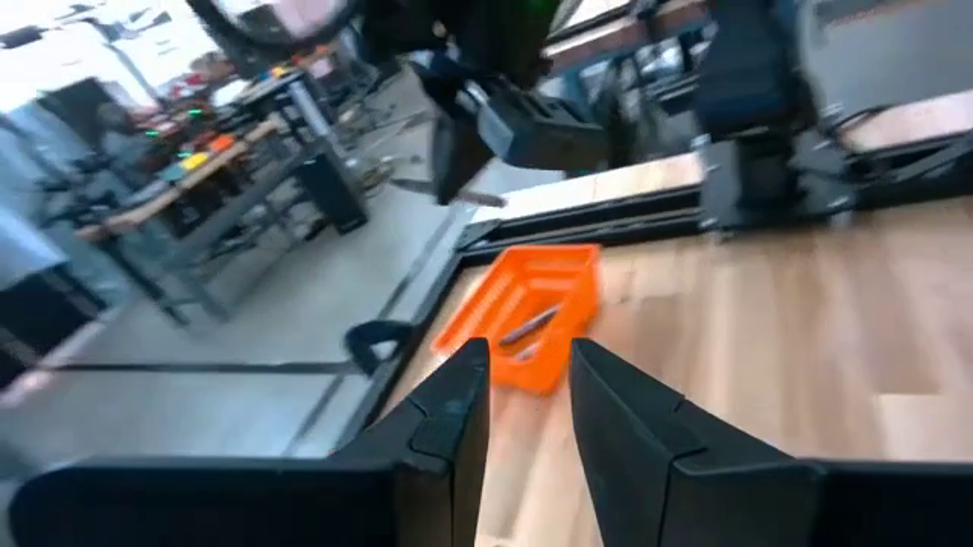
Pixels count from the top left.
1. Looking down the gripper's axis, how far ahead of the tips is the square orange plastic tray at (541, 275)? In centimetres, please. Round it. Digits only.
41
2. need to line the fingers up with the square orange plastic tray, which way, left or right?
right
